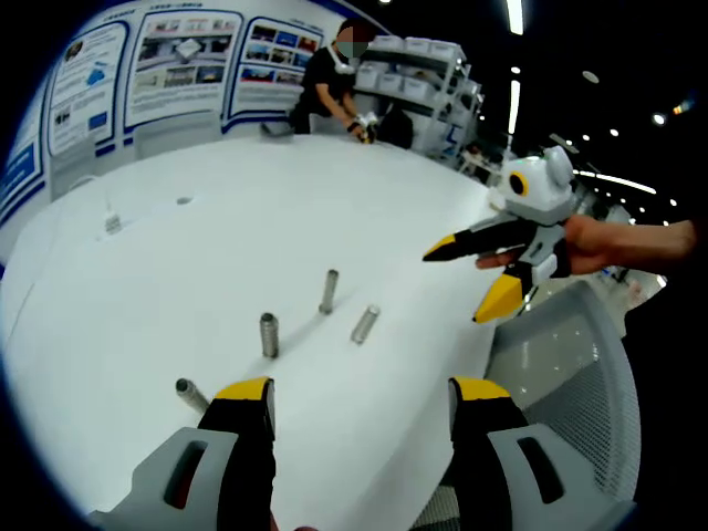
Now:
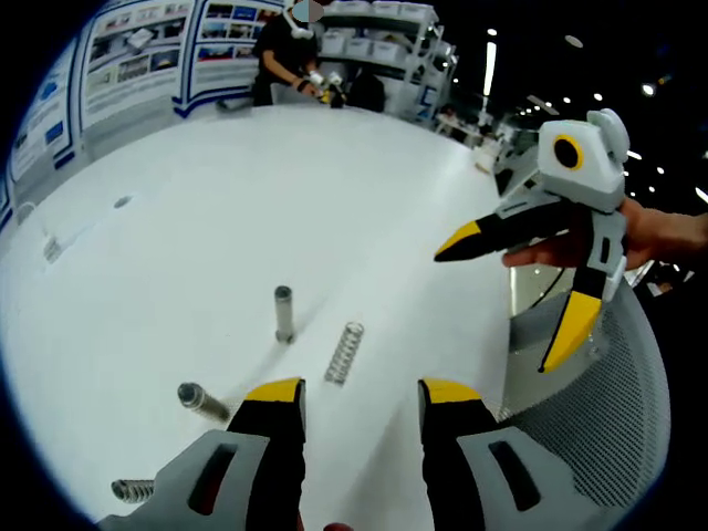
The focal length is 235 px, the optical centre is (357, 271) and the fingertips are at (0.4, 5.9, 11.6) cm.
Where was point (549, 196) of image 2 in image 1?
[510, 216]
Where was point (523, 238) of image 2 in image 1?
[490, 247]
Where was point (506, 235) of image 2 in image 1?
[476, 244]
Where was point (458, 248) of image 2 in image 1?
[439, 252]
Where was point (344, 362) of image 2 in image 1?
[364, 330]
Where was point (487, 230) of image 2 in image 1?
[460, 240]
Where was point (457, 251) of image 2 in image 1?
[438, 254]
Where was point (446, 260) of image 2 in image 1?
[430, 260]
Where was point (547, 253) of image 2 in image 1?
[509, 258]
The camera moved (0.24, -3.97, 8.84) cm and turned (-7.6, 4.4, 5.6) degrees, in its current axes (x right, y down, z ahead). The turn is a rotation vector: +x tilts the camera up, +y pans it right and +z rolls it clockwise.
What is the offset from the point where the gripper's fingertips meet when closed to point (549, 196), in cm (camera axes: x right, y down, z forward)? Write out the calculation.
Same point in image 1: (510, 216)
Lens distortion: too large to triangulate
Estimated depth: about 14.4 cm
Right of the camera: about 16.5 cm
Down from the camera: about -6.4 cm
From the fingertips = (right, down, depth) - fingertips = (16.5, -6.4, 14.4) - (0.4, 5.9, 11.6) = (16.1, -12.3, 2.8) cm
If I closed now, would that point be between the fingertips? no
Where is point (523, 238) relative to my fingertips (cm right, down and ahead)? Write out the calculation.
Same point in image 1: (490, 247)
Lens distortion: too large to triangulate
Estimated depth: about 16.2 cm
Right of the camera: about 14.1 cm
Down from the camera: about -2.8 cm
From the fingertips = (right, down, depth) - fingertips = (14.1, -2.8, 16.2) - (0.4, 5.9, 11.6) = (13.7, -8.7, 4.6) cm
If I closed now, would that point be between the fingertips? no
